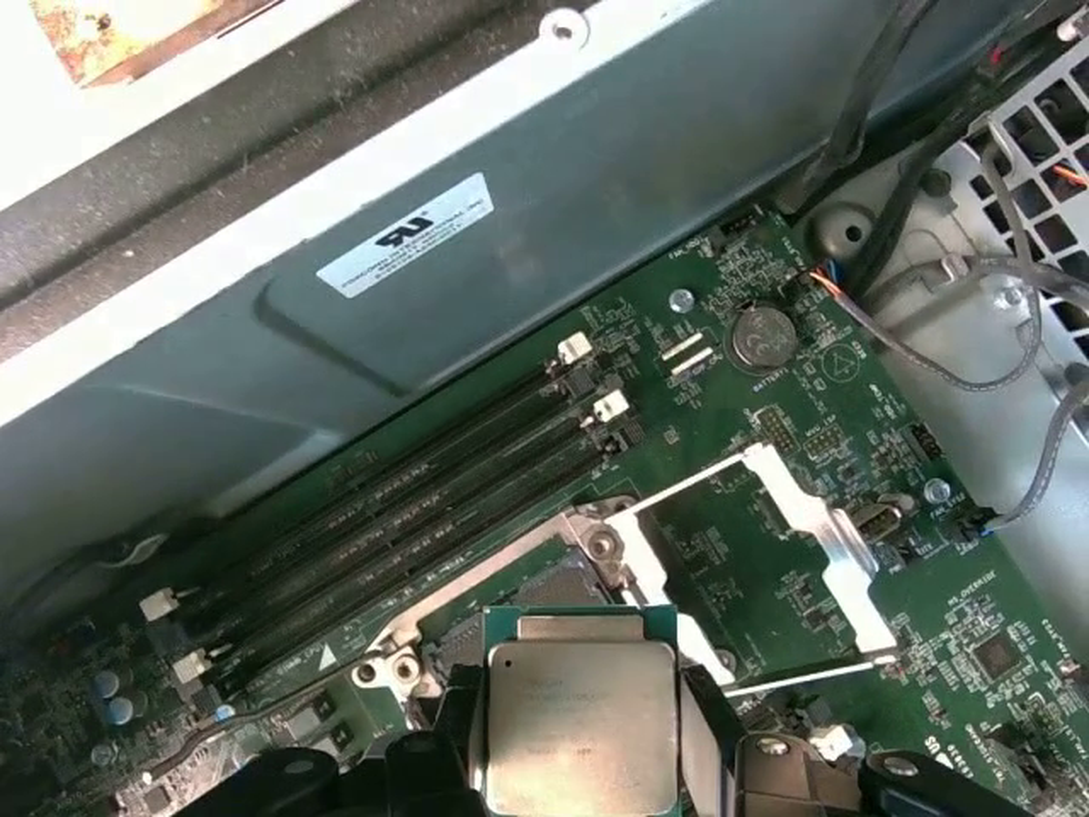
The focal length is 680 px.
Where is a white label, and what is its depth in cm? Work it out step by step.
Position in the image: (463, 205)
Opposite edges: (332, 286), (487, 190)
Size in the image = √((487 - 332)² + (286 - 190)²) = 182 px
Real size ≈ 3.0 cm
Distance from the camera = focal length × real size / size in the image = 680 × 3.0 / 182 = 11.2 cm
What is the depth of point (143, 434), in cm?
13.0
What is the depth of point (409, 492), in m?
0.208
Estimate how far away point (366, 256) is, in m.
0.107
